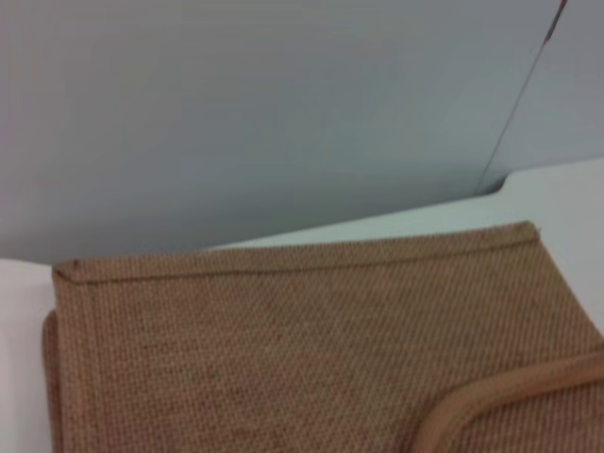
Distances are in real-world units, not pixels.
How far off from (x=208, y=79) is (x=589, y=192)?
13.30 inches

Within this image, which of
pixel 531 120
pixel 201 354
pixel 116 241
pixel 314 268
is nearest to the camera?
pixel 201 354

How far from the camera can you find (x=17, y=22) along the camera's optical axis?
0.251 metres

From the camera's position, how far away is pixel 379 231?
37.0 cm

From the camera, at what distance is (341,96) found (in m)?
0.357

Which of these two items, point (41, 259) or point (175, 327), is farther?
point (41, 259)

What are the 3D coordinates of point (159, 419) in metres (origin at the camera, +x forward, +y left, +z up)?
(0.213, 0.050, -0.070)

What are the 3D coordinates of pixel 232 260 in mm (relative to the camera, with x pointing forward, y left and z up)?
(273, 30, -15)

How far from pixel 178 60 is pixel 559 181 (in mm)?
341

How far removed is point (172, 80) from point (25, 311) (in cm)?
13.4

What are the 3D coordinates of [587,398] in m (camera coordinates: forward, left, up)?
(0.266, -0.134, -0.078)

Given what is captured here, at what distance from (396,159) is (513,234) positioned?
0.112 m

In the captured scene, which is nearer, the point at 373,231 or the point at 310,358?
the point at 310,358

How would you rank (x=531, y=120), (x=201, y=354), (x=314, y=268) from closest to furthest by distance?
(x=201, y=354)
(x=314, y=268)
(x=531, y=120)

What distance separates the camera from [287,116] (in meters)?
0.347

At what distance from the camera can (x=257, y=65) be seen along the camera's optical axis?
1.039 ft

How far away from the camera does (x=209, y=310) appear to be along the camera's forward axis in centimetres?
25.3

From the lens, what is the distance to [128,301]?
0.808ft

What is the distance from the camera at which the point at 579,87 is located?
46.3 centimetres

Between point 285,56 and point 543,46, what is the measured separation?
207mm

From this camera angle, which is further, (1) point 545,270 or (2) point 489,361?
(1) point 545,270

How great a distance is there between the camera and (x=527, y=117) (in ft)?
1.493

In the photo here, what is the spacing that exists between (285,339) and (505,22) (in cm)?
26.8
